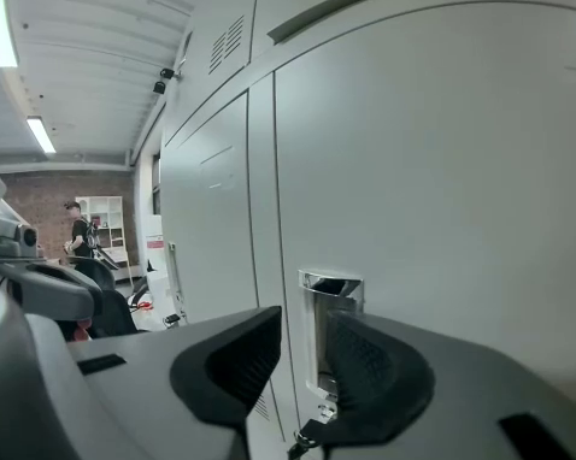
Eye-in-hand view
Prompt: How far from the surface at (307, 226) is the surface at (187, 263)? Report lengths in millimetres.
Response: Straight-line distance, the surface at (187, 263) to the surface at (307, 226): 216 millimetres.

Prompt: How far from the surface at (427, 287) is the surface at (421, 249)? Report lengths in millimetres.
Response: Straight-line distance, the surface at (421, 249) to the surface at (427, 287): 18 millimetres.

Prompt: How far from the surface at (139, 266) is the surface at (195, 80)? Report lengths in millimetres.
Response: Straight-line distance, the surface at (195, 80) to the surface at (139, 266): 4419 millimetres.

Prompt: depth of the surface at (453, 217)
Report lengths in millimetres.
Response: The image puts the surface at (453, 217) at a depth of 58 millimetres.

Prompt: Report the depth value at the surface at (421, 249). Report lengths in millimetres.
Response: The surface at (421, 249) has a depth from the camera of 68 millimetres.

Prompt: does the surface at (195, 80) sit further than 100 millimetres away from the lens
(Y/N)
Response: Y

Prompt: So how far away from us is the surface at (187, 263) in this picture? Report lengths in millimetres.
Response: The camera is separated from the surface at (187, 263) by 247 millimetres.

